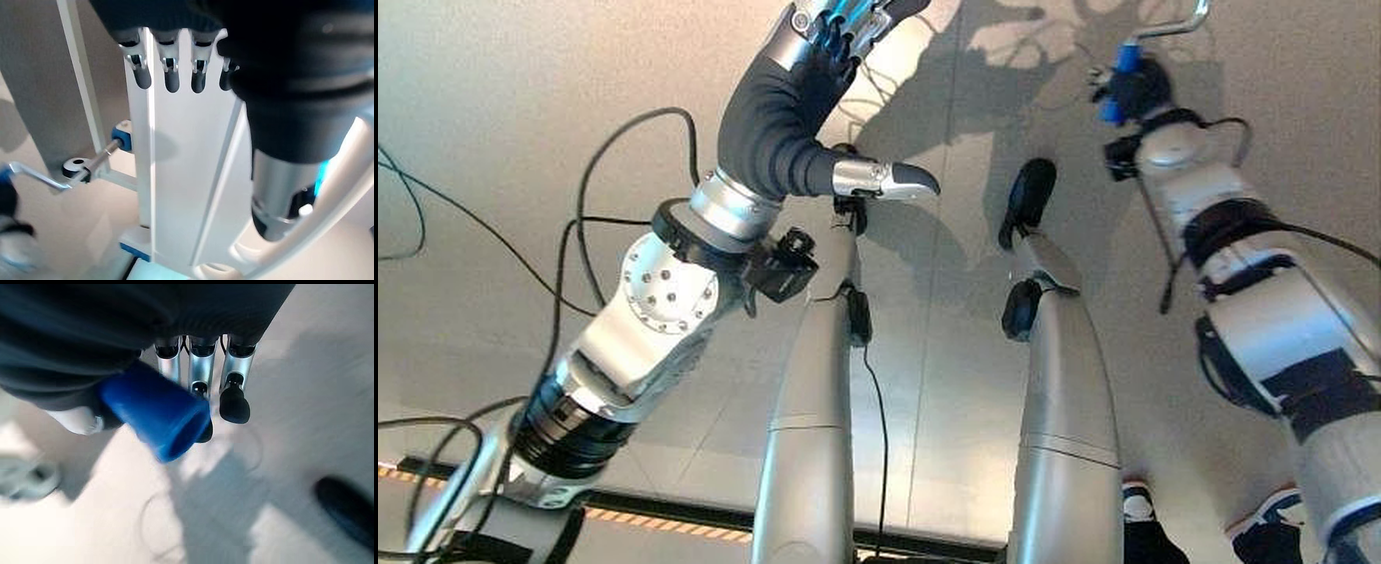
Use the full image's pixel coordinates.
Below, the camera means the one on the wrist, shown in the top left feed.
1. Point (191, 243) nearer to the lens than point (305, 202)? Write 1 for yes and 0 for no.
0
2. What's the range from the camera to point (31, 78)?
48.0 cm
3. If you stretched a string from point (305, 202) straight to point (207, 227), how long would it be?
29.0 cm
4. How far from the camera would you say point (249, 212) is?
28.3 cm
